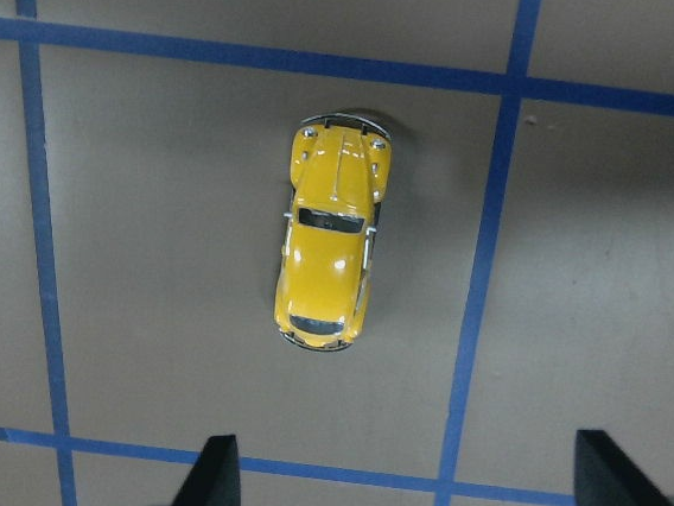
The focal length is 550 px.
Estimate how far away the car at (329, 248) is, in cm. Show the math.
True span ~ 12.7 cm
Endpoints: (317, 349), (346, 113)
Span in the image = sqrt((346 - 317)**2 + (349 - 113)**2) = 238 px
Depth = focal length * true span / span in the image = 550 * 12.7 / 238 = 29.3 cm
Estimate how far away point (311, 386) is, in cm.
34.7
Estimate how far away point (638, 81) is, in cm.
26.9
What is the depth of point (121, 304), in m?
0.34
